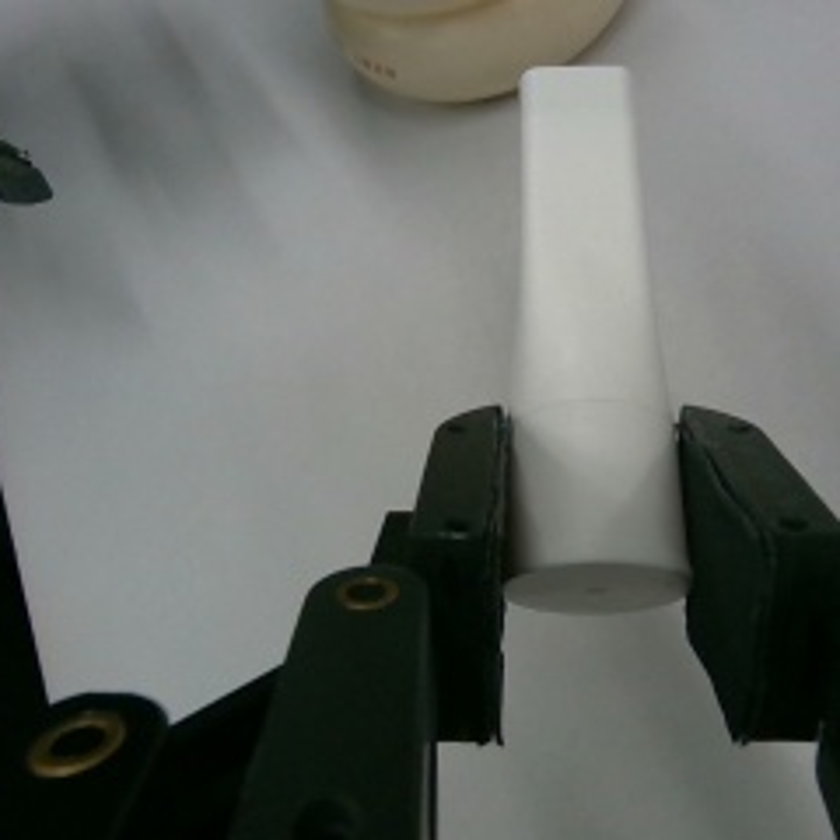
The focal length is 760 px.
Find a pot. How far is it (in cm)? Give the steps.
Position in the image: (474, 40)
Edges: (344, 52), (582, 52)
Size in pixels = 582 - 344 = 238 px
Real size ≈ 7.1 cm
Distance from the camera = focal length * real size / size in pixels = 760 * 7.1 / 238 = 22.7 cm
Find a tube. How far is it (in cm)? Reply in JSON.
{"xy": [586, 316], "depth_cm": 9.0}
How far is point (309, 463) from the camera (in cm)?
20.5
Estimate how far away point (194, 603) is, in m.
0.197
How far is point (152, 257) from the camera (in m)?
0.255
